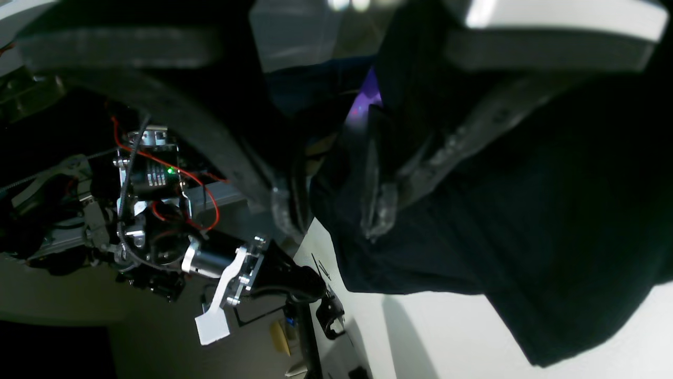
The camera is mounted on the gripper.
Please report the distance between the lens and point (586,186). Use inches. 5.0 in
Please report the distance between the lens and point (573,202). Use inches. 5.2 in
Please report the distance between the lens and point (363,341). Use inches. 20.9 in
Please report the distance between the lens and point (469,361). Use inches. 10.0 in
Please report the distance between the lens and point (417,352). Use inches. 13.3 in
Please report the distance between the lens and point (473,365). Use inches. 9.9 in
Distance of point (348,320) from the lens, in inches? 22.9 in
